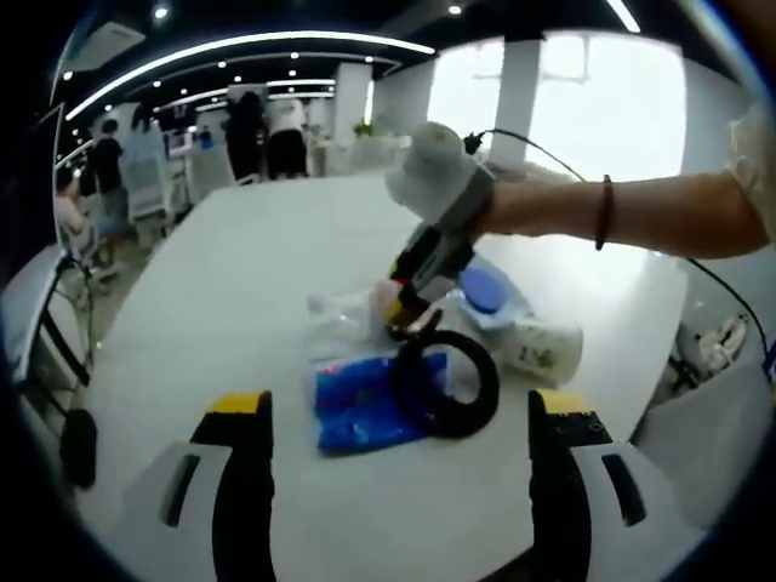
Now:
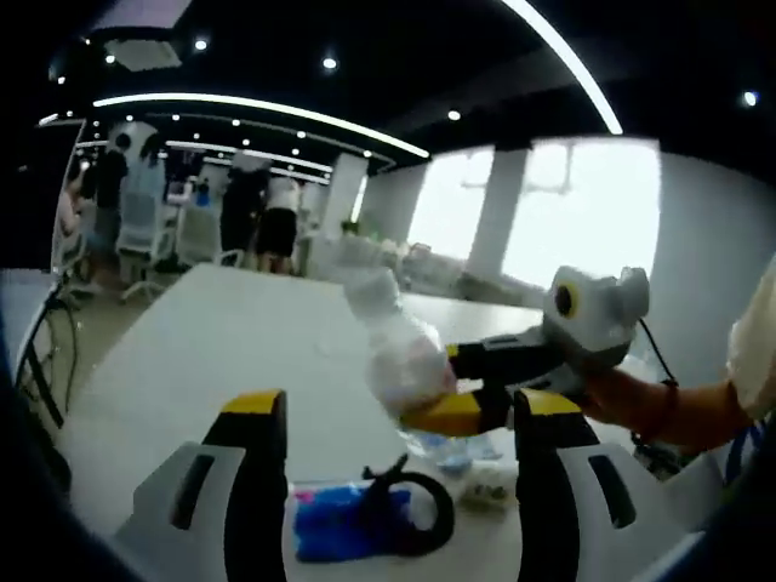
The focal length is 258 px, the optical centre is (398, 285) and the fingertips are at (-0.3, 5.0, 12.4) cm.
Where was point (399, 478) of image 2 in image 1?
[433, 339]
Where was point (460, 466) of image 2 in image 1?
[501, 327]
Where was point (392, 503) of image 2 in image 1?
[426, 370]
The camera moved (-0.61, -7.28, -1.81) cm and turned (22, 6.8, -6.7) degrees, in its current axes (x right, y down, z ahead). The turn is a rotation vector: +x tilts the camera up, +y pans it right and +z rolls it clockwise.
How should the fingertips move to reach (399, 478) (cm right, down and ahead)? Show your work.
In image 1: (433, 339)
Lens distortion: too large to triangulate
Depth by eye: about 23.0 cm
Right of the camera: about 0.1 cm
Down from the camera: about 21.7 cm
Offset = (right, down, depth) - fingertips = (0.1, 21.7, 23.0) - (-0.3, 5.0, 12.4) = (0.4, 16.7, 10.6) cm
Between the fingers? no
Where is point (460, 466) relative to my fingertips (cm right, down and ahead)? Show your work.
In image 1: (501, 327)
Lens distortion: too large to triangulate
Depth by eye: about 28.2 cm
Right of the camera: about 8.5 cm
Down from the camera: about 24.8 cm
Offset = (right, down, depth) - fingertips = (8.5, 24.8, 28.2) - (-0.3, 5.0, 12.4) = (8.8, 19.8, 15.8) cm
Between the fingers? no
